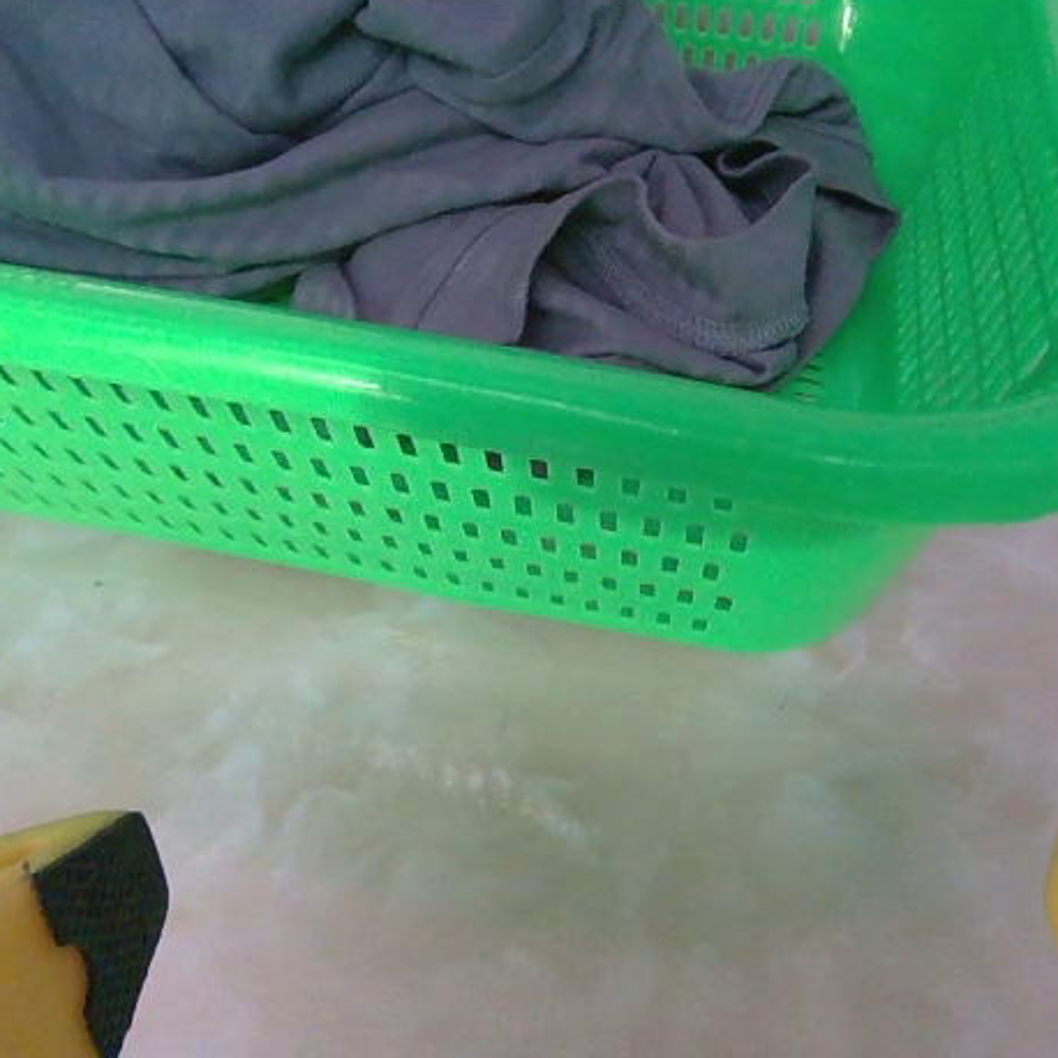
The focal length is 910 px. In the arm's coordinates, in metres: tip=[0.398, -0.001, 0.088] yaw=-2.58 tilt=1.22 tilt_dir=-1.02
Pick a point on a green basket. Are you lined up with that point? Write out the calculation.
Green basket: pixel (1047, 331)
Spot straight below the gripper: (603, 1053)
Offset right in the picture ~ 0.082 m
Offset up in the picture ~ 0.098 m
Picture right, in the arm's axes = (cos(yaw), sin(yaw)) = (cos(-2.58), sin(-2.58)) = (-0.846, -0.533)
Picture up, in the arm's axes = (-sin(yaw), cos(yaw)) = (0.533, -0.846)
Move = offset right * picture right + offset up * picture up = 0.082 * (-0.846, -0.533) + 0.098 * (0.533, -0.846) = (-0.017, -0.127) m
New position = tip + move = (0.398, -0.001) + (-0.017, -0.127) = (0.381, -0.128) m
Length of the move = sqrt((-0.017)**2 + (-0.127)**2) = 0.128 m
Lined up (within 0.02 m)? 0.128 >= 0.02, so no
